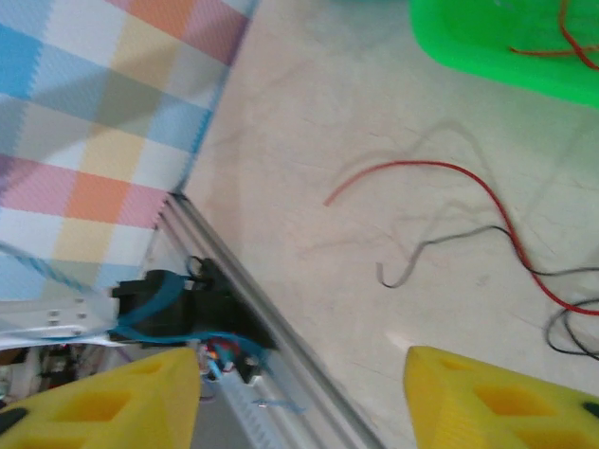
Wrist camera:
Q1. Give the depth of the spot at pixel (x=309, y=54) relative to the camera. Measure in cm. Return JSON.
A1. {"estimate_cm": 48.3}

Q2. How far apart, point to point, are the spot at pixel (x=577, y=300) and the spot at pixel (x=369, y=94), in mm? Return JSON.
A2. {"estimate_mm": 268}

